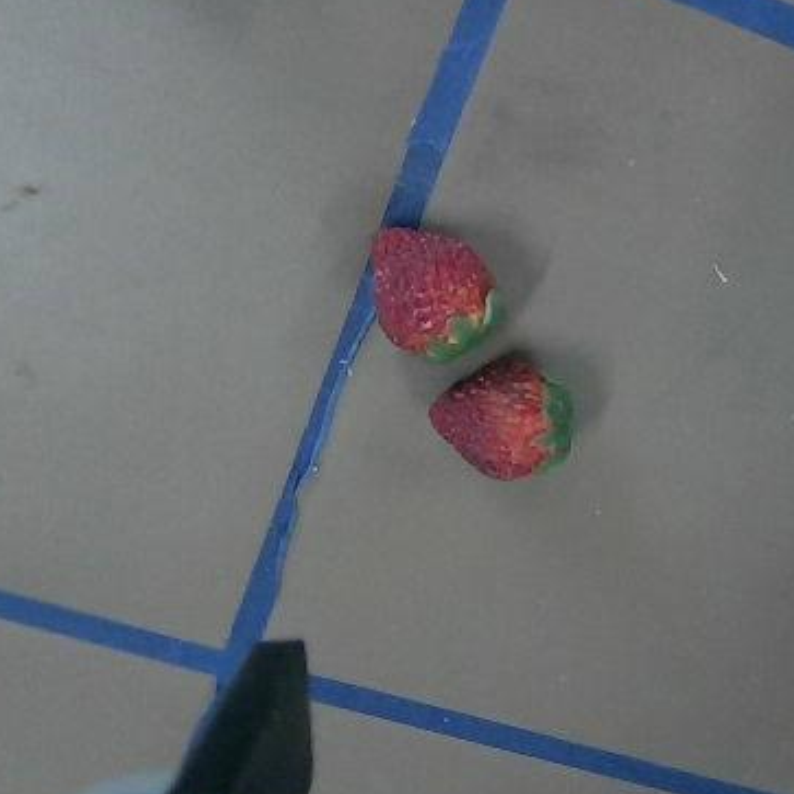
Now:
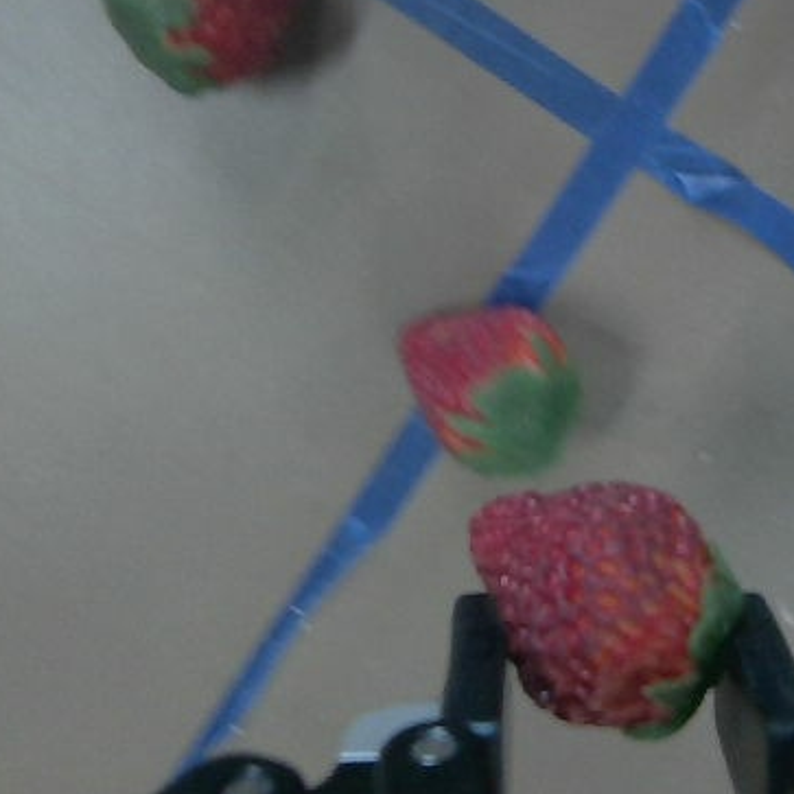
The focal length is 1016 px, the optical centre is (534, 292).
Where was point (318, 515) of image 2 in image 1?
[348, 279]
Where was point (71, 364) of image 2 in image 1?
[128, 202]
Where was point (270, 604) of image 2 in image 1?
[328, 361]
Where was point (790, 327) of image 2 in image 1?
[673, 42]
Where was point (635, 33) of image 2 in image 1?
out of view
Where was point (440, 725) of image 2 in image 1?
on the gripper
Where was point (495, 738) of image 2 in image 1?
on the gripper
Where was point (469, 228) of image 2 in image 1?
[410, 20]
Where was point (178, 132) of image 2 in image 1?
out of view
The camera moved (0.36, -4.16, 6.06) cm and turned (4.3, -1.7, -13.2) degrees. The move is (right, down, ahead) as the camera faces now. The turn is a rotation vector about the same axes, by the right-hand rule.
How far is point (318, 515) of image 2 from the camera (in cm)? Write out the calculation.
Match in image 1: (348, 279)
Lens distortion: small
Corrected for the turn = (348, 279) rotated by (-4.3, 1.7, 13.2) degrees = (378, 316)
Disparity in y = 316 - 515 = -199 px
Pixels from centre = 316 - 292 = 24 px
Depth = (focal length × move down - pixels from centre × move ahead) / disparity = (1016 × (-4.16) - 24 × 6.06) / (-199) = (-4226.56 - 145.44) / (-199) = -4372 / (-199) = 22.0 cm
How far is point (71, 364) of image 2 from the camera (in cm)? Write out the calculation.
Match in image 1: (128, 202)
Lens distortion: small
Corrected for the turn = (128, 202) rotated by (-4.3, 1.7, 13.2) degrees = (187, 193)
Disparity in y = 193 - 364 = -171 px
Pixels from centre = 193 - 292 = -99 px
Depth = (focal length × move down - pixels from centre × move ahead) / disparity = (1016 × (-4.16) - (-99) × 6.06) / (-171) = (-4226.56 - (-599.94)) / (-171) = -3626.62 / (-171) = 21.2 cm
